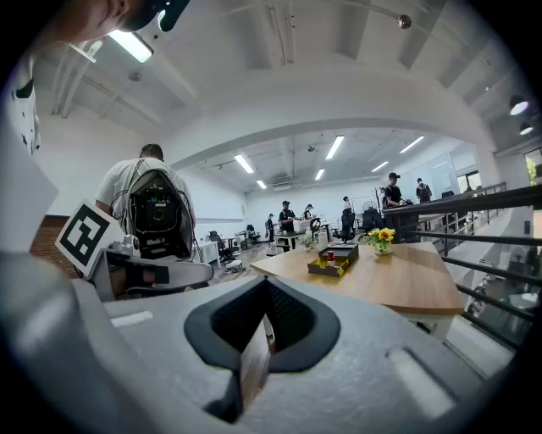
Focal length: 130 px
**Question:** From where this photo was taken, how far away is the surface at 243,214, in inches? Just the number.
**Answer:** 247.3

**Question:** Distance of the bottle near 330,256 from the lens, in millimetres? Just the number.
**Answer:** 655

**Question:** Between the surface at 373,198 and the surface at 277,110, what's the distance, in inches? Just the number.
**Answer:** 245.8

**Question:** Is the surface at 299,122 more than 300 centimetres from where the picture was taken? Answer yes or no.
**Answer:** no

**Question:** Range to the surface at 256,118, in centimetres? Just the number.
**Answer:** 137.0

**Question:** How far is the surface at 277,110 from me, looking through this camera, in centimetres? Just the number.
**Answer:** 132.5

